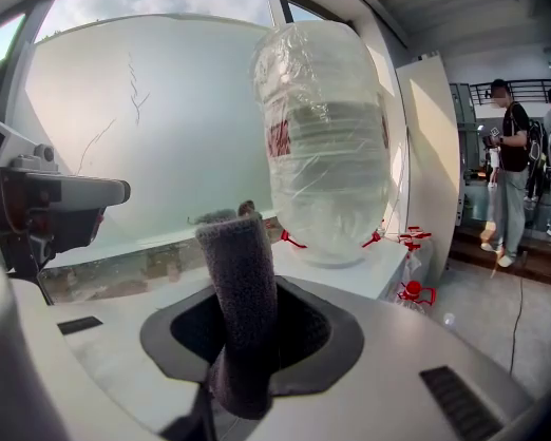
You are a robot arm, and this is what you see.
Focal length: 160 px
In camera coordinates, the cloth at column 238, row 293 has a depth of 7.0 centimetres.
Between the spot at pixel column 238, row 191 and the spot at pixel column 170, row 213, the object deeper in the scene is the spot at pixel column 238, row 191.
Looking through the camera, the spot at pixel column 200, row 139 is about 62.1 centimetres away.
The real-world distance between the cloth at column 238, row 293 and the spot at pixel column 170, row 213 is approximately 72.6 centimetres.
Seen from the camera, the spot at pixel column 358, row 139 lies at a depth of 19.8 centimetres.
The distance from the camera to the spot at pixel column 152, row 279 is 79.5 centimetres.
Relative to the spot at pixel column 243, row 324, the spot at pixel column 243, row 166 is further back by 69.2 centimetres.
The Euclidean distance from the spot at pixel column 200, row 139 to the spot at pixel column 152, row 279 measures 86.8 centimetres.
